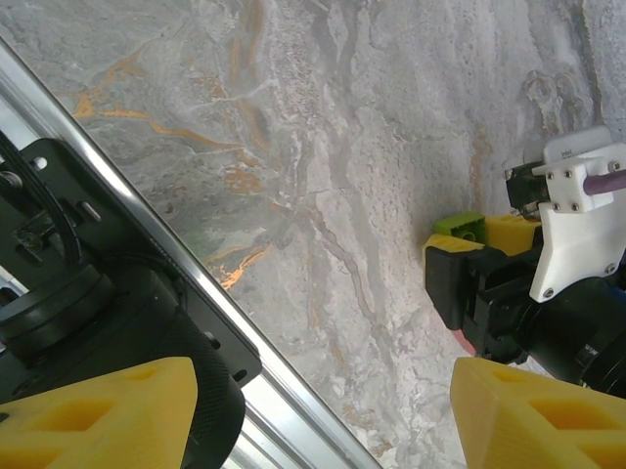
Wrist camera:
the point at (7, 182) vs the point at (420, 244) nearer: the point at (7, 182)
viewer distance to the point at (4, 225): 20.9 cm
shallower of the point at (86, 347) and the point at (59, 124): the point at (86, 347)
the point at (166, 213) depth estimate: 23.7 cm
Euclidean the point at (86, 347)–the point at (4, 225): 14.7 cm
